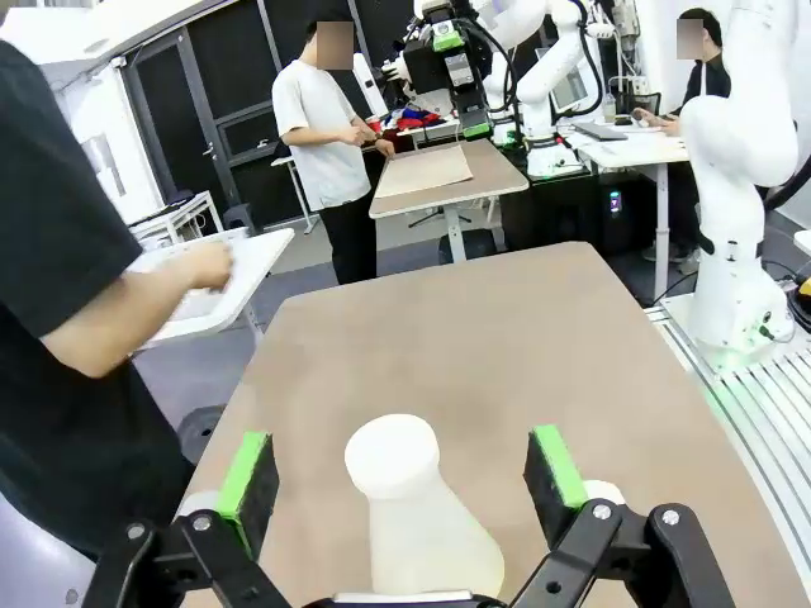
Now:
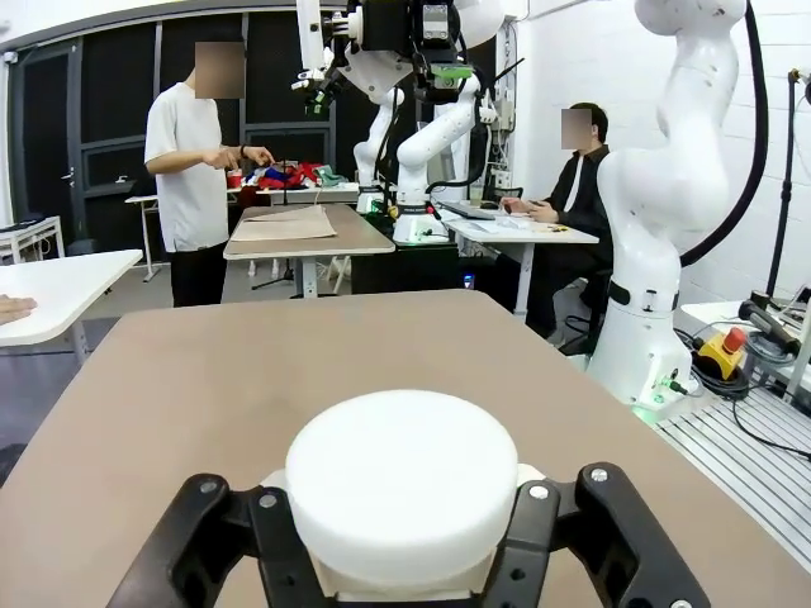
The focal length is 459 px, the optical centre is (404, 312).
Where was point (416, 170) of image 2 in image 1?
[538, 104]
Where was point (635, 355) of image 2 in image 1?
[725, 301]
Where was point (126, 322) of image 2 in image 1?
[286, 307]
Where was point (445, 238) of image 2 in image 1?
[578, 167]
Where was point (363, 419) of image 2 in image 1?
[373, 441]
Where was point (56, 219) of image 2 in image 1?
[206, 194]
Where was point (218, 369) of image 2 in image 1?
[359, 346]
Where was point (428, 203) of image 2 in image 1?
[556, 134]
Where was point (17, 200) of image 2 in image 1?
[163, 184]
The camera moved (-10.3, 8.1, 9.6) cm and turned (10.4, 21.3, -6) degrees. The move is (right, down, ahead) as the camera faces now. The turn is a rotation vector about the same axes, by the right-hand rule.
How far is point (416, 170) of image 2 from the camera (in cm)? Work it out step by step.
Match in image 1: (538, 104)
Lens distortion: too large to triangulate
Estimated depth ~ 161.9 cm
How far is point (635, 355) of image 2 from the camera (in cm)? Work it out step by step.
Match in image 1: (725, 301)
Lens distortion: too large to triangulate
Estimated depth ~ 63.8 cm
